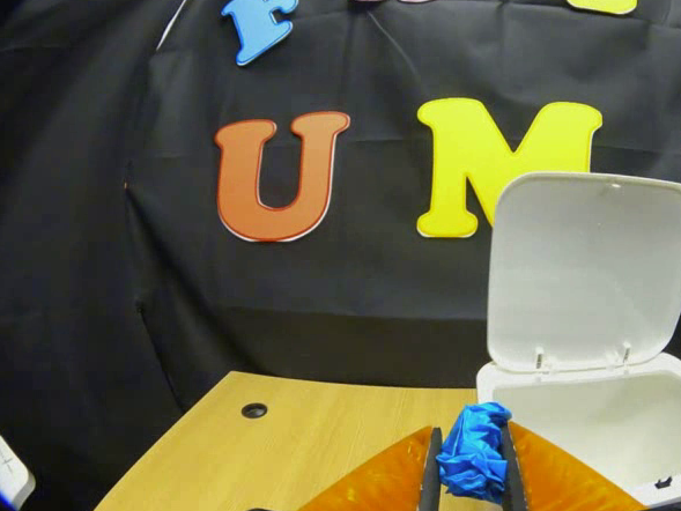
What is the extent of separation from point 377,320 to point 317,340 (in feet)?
0.458

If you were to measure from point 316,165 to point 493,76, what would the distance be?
38.3 centimetres

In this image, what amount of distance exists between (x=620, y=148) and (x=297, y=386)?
851 mm

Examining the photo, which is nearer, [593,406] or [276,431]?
[593,406]

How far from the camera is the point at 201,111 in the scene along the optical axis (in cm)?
72.5

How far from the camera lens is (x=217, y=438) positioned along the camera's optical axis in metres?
0.551

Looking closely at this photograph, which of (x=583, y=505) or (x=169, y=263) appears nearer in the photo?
(x=583, y=505)

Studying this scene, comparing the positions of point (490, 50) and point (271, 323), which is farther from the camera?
point (271, 323)

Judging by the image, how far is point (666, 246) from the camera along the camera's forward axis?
0.651 ft

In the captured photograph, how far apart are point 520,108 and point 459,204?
24.0 cm

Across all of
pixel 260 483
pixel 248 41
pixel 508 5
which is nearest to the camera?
pixel 260 483

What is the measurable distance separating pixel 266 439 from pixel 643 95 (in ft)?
3.313

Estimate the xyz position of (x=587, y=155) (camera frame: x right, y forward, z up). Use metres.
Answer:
(0.436, 0.546, 0.224)

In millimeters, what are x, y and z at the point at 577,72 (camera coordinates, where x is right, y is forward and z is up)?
(419, 534, 429)

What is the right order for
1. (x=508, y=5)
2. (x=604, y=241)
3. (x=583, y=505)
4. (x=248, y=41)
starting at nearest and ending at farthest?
(x=583, y=505) → (x=604, y=241) → (x=508, y=5) → (x=248, y=41)

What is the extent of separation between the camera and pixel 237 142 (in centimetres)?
71.7

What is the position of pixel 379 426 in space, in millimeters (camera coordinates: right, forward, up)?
(48, 580, -332)

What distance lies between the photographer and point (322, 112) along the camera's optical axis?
0.675 metres

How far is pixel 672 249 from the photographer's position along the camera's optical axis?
7.74 inches

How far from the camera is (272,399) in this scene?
693mm

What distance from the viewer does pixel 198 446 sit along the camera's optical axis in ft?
1.717

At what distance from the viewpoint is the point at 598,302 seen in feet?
0.758

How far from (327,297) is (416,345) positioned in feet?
0.674
